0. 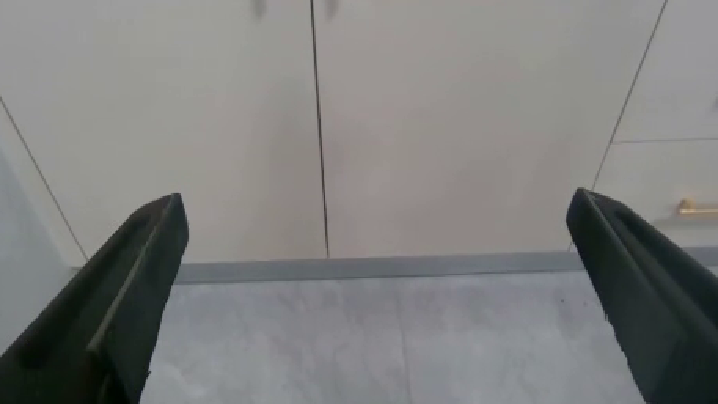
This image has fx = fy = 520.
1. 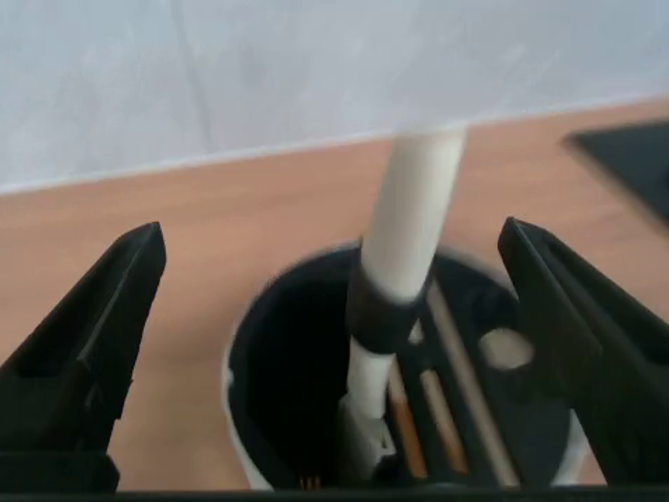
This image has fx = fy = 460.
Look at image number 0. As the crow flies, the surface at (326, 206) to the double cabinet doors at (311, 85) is 8.1 inches.
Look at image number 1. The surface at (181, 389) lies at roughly 15.2 inches from the camera.
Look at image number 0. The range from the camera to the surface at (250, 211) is 30.6 inches.
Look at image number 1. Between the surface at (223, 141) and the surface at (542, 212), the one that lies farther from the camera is the surface at (223, 141).
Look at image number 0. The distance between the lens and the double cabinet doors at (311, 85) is 25.1 inches.
